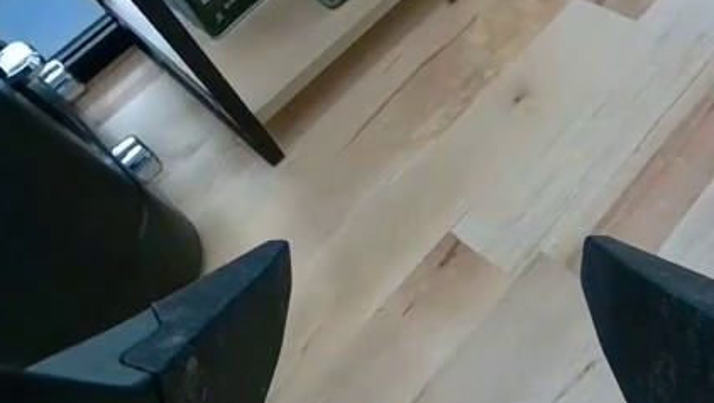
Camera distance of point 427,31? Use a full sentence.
The distance from the camera to point 427,31 is 14.6 inches.
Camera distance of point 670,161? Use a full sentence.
The distance from the camera to point 670,161 is 11.0 inches.
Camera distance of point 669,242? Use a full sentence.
The distance from the camera to point 669,242 is 10.3 inches.
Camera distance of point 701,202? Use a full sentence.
The distance from the camera to point 701,202 is 10.4 inches.
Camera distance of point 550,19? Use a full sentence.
The distance from the camera to point 550,19 is 13.6 inches.
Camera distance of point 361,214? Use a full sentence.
The distance from the camera to point 361,214 is 12.5 inches.
